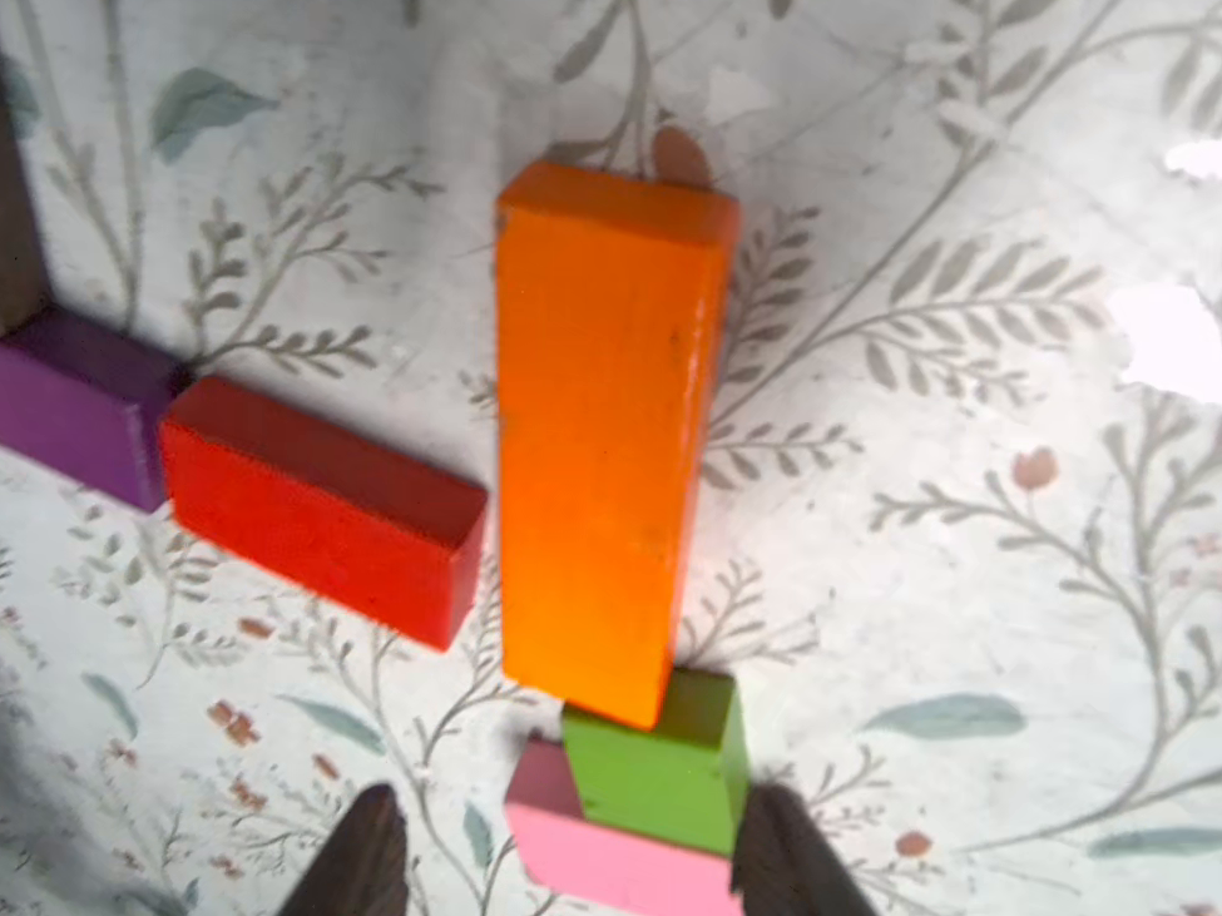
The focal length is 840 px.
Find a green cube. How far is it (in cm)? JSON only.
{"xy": [656, 775], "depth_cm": 15.6}
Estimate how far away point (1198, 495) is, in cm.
10.8
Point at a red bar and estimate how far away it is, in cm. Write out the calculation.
Position in the image: (323, 511)
Edge pixels: (158, 434), (477, 577)
Span in pixels = sqrt((477 - 158)^2 + (577 - 434)^2) = 350 px
True span: about 6.4 cm
Depth = focal length * true span / span in pixels = 840 * 6.4 / 350 = 15.4 cm
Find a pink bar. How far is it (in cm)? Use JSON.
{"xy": [624, 869], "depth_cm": 17.7}
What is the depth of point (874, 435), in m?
0.12
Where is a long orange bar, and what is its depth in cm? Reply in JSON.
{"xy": [605, 436], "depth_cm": 11.8}
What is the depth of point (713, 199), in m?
0.11
